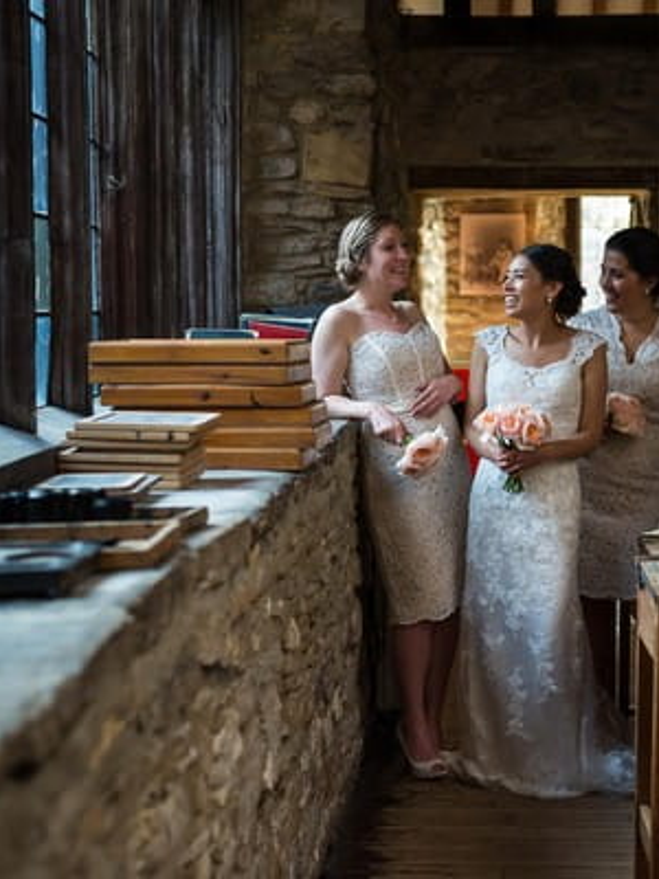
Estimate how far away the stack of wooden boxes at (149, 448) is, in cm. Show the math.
Edges: (59, 453), (205, 457)
Actual size: about 33.9 cm
Size in the image = sqrt((205 - 59)^2 + (457 - 453)^2) = 146 px
Focal length: about 1600 px
Distance = focal length * actual size / size in the image = 1600 * 33.9 / 146 = 371.5 cm
